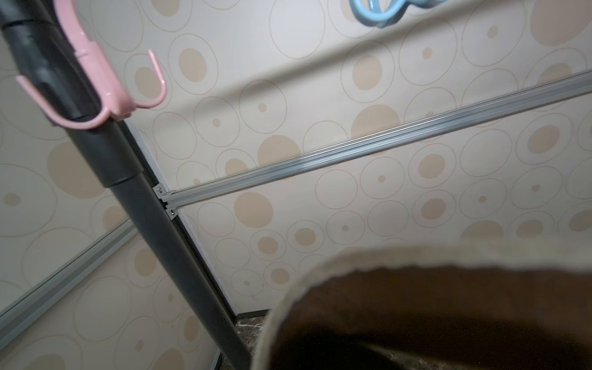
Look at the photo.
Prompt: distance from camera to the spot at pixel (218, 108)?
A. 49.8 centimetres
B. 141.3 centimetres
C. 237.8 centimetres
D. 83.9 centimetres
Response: A.

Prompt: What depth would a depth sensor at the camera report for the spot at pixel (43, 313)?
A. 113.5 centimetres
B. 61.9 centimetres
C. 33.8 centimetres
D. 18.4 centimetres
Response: C.

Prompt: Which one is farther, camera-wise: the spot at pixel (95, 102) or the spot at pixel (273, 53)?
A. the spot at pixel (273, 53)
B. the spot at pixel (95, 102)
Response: A.

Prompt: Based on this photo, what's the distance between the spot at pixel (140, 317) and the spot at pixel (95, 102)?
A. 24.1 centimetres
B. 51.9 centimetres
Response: B.

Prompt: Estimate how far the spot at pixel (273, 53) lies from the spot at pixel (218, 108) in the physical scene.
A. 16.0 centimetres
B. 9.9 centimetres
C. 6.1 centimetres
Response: A.

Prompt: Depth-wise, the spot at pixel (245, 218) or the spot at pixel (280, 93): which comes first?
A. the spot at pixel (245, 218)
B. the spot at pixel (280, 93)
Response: B.

